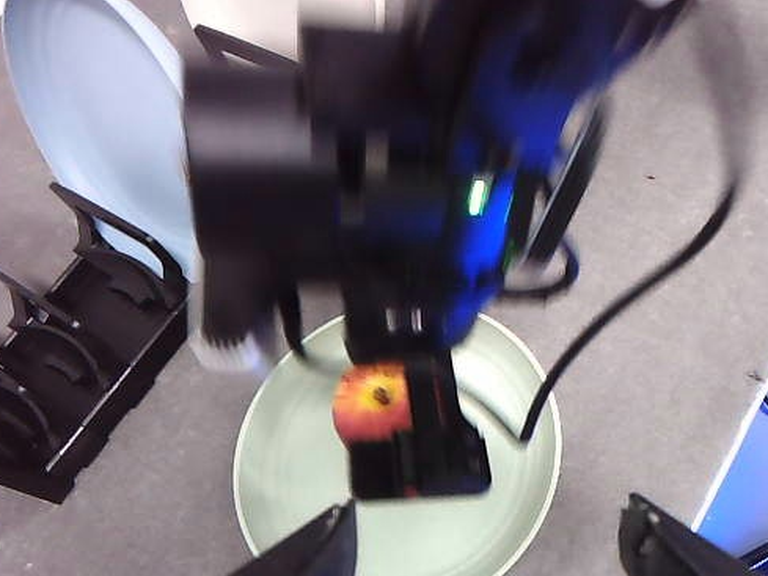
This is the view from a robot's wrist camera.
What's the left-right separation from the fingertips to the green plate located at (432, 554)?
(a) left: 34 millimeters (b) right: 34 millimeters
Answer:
(a)
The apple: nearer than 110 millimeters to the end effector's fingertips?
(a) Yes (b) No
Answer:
(b)
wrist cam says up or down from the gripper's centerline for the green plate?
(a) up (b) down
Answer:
(b)
